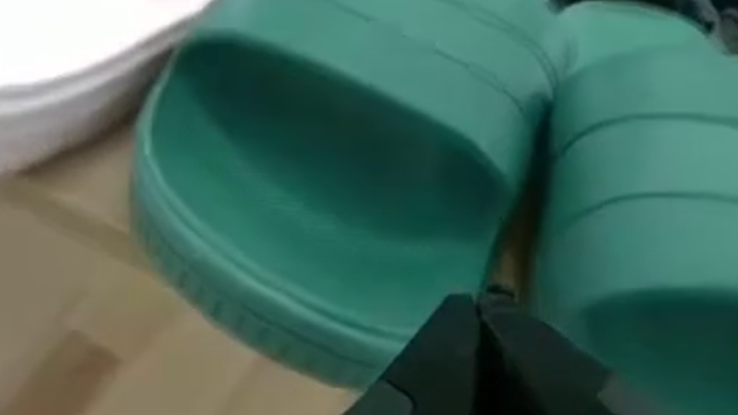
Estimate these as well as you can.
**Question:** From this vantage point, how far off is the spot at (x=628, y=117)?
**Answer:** 6.9 in.

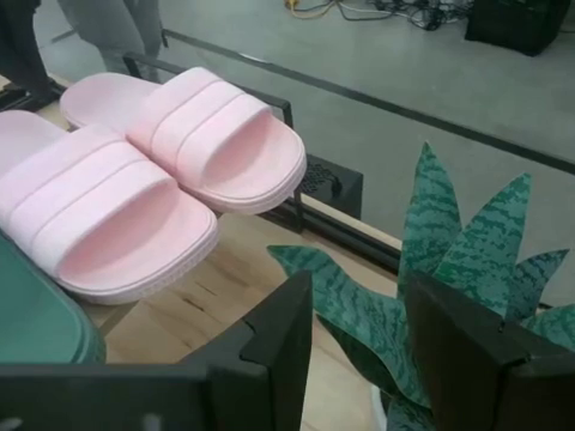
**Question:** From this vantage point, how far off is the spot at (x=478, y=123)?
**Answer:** 71.7 in.

